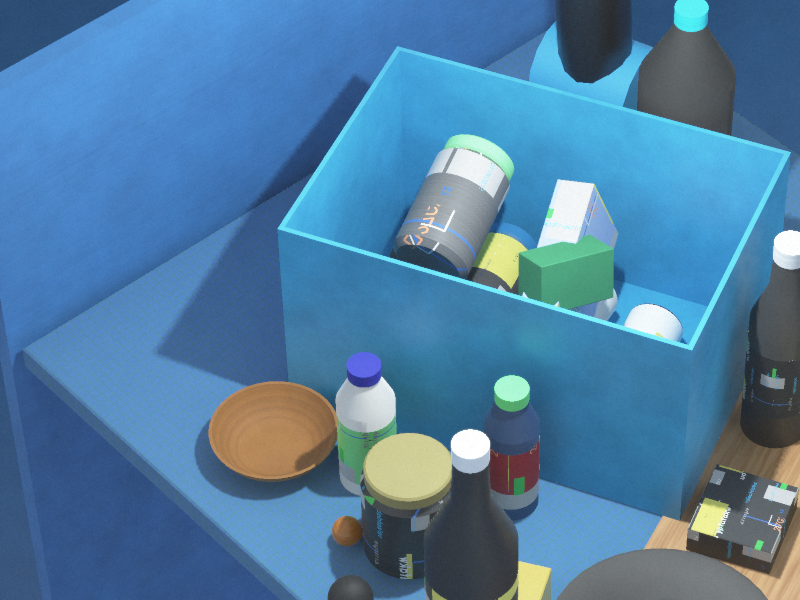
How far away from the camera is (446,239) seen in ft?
8.573

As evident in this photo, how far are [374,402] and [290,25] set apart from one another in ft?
1.407

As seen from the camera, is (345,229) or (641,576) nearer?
(641,576)

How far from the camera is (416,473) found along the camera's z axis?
8.206 feet

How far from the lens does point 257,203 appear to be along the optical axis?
2903 millimetres

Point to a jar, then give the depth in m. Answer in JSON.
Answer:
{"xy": [402, 500], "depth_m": 2.483}

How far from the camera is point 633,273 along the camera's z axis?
2785 mm

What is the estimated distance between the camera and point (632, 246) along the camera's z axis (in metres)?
2.760

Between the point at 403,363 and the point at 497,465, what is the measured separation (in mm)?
129

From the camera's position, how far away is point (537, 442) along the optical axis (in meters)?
2.550

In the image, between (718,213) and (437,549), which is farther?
(718,213)

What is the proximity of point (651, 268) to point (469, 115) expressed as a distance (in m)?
0.227

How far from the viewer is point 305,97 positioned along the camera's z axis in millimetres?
2862

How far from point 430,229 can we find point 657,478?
0.979 ft

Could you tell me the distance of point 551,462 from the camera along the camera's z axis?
2.613 m

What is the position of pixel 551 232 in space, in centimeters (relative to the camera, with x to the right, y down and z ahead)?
(13.4, -6.0, 261.0)

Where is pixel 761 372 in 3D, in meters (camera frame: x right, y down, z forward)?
(0.318, 0.064, 2.590)
